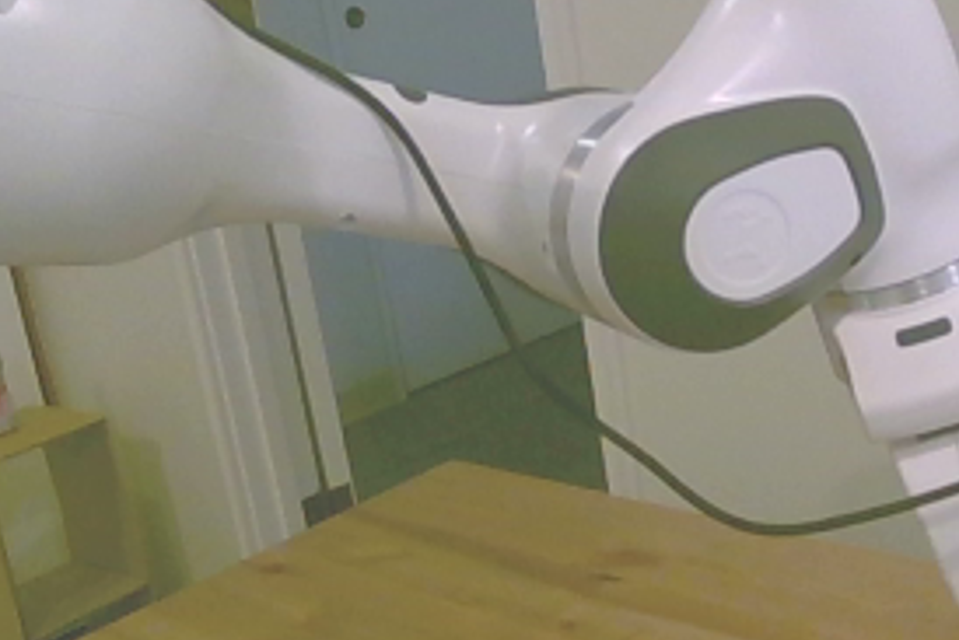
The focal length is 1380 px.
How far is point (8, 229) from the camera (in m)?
0.40
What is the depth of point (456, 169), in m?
0.56
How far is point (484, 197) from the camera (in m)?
0.57
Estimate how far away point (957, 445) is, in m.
0.51
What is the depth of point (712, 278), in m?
0.48
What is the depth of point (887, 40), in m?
0.51
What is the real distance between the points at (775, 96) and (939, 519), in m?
0.17
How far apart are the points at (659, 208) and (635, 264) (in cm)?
2.2
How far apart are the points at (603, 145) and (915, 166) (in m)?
0.12
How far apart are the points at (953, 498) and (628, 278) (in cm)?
14.5
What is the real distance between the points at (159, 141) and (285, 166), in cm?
10.9
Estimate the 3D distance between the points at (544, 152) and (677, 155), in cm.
9.0
